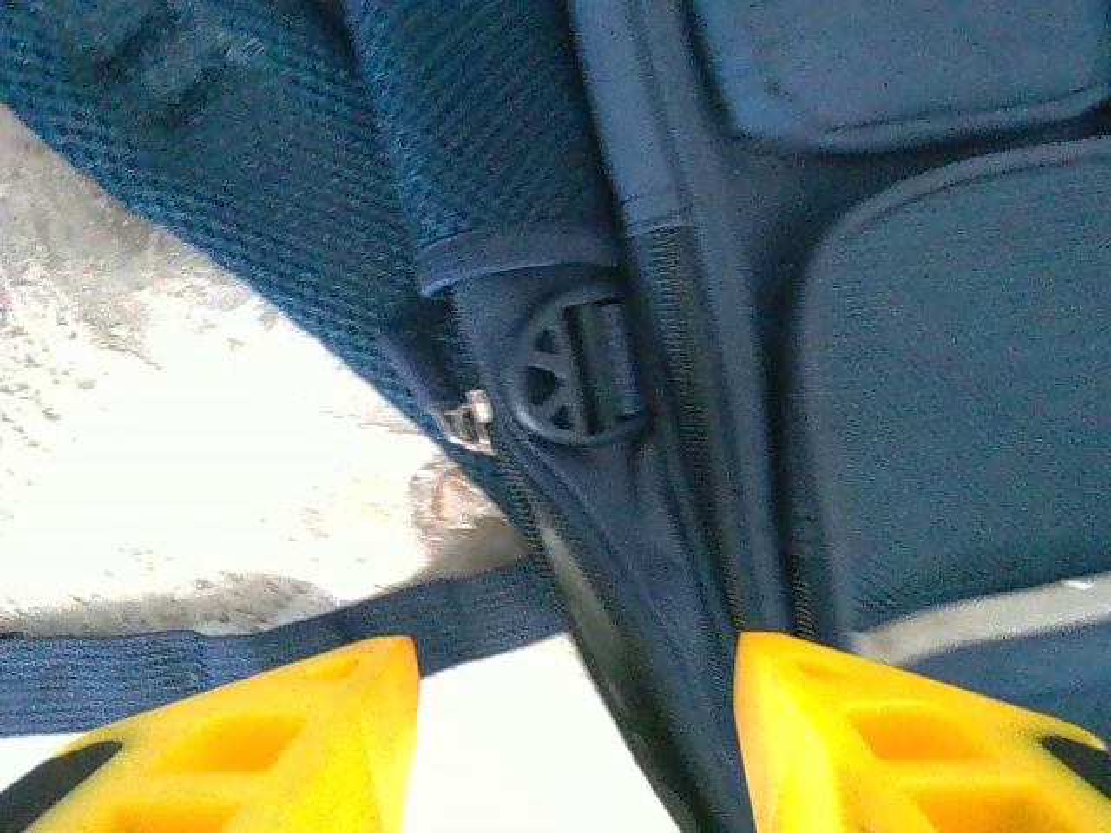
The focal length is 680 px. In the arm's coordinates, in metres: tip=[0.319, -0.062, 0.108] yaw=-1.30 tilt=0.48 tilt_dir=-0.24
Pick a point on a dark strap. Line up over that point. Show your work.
Dark strap: at (261, 651)
Spot straight below the gripper: (487, 538)
Error right in the picture ≈ -0.055 m
Error up in the picture ≈ -0.023 m
Picture right, in the arm's axes = (cos(yaw), sin(yaw)) = (cos(-1.30), sin(-1.30)) = (0.267, -0.964)
Picture up, in the arm's axes = (-sin(yaw), cos(yaw)) = (0.964, 0.267)
Move = error right × picture right + error up × picture up = -0.055 × (0.267, -0.964) + (-0.023) × (0.964, 0.267) = (-0.037, 0.047) m
Goal = tip + move = (0.319, -0.062) + (-0.037, 0.047) = (0.282, -0.015) m
Distance to move = √((-0.037)² + 0.047²) = 0.060 m
Already lined up (within 0.02 m)? 0.060 ≥ 0.02, so no
